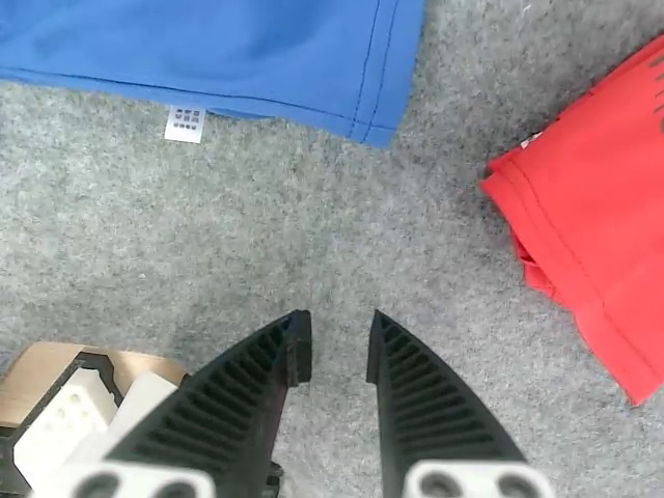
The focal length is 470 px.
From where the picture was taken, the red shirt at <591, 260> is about 210 millimetres away.
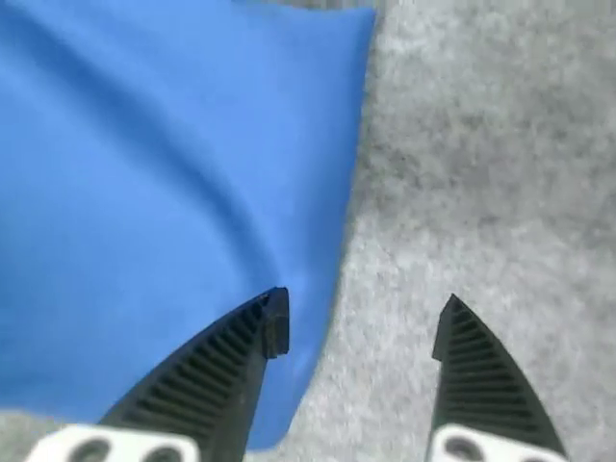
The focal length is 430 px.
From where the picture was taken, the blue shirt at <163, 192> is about 158 millimetres away.
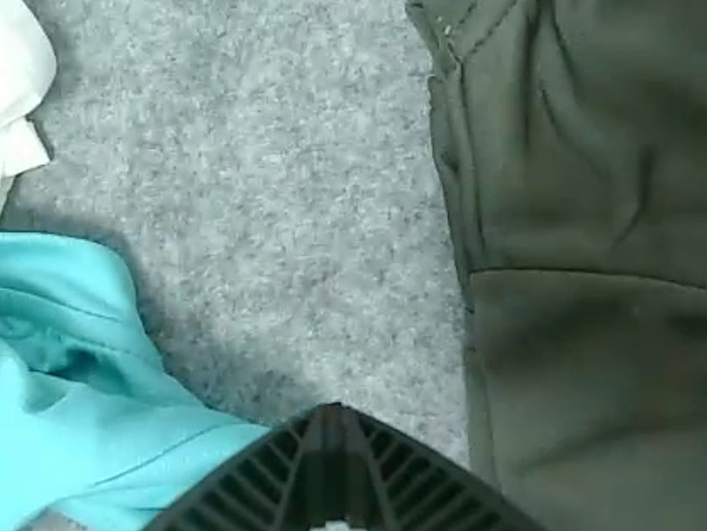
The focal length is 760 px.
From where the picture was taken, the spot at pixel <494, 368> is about 190 millimetres away.
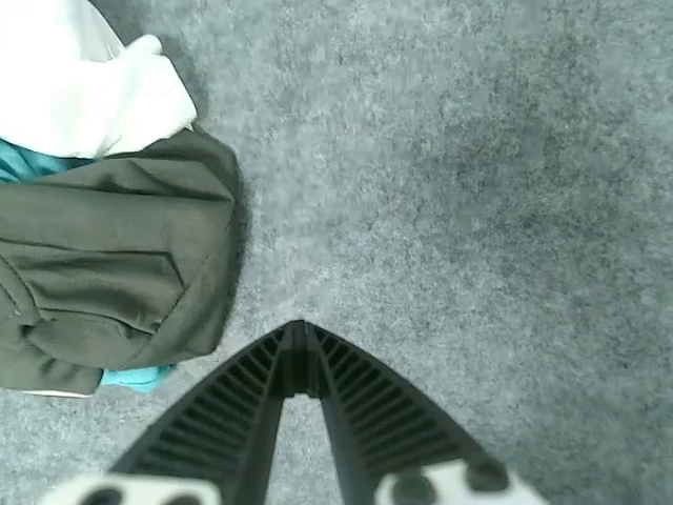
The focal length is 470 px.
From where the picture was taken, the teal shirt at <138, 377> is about 227 millimetres away.
